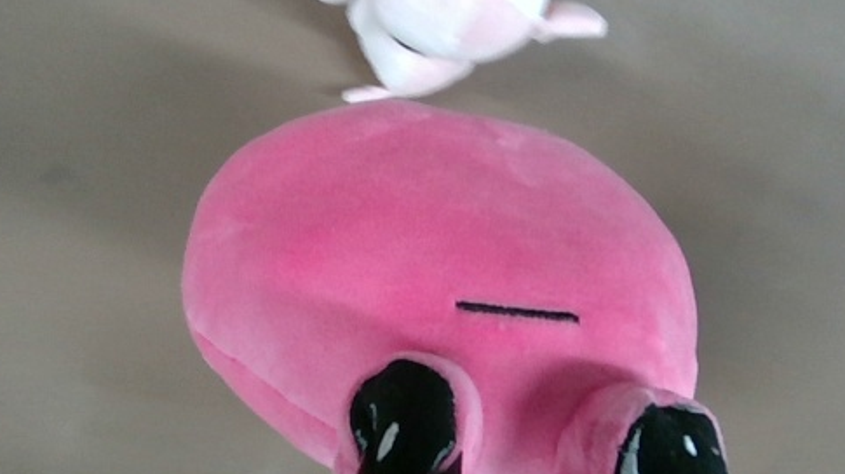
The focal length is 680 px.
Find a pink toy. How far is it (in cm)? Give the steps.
Location: (391, 248)
Opposite edges: (186, 317), (696, 364)
Size in the image = sqrt((696 - 186)^2 + (364 - 317)^2) = 512 px
Real size ≈ 15.7 cm
Distance from the camera = focal length * real size / size in the image = 680 * 15.7 / 512 = 20.9 cm
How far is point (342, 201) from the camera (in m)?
0.20
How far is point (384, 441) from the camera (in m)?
0.15
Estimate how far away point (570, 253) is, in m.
0.20
